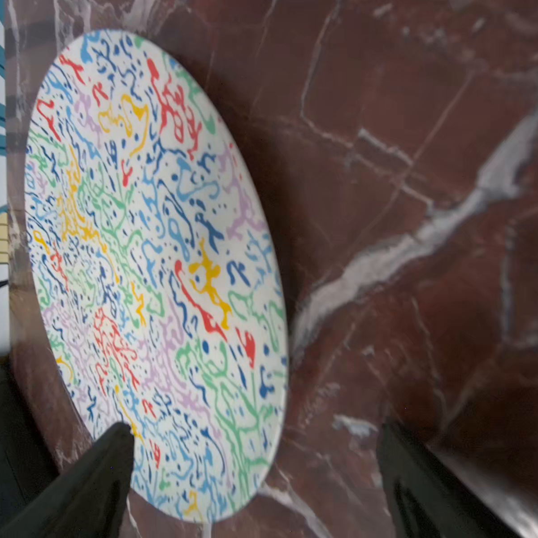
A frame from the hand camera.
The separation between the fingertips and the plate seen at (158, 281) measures 0.093 meters.
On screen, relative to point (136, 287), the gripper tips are lower.
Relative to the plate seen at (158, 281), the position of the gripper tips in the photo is lower.
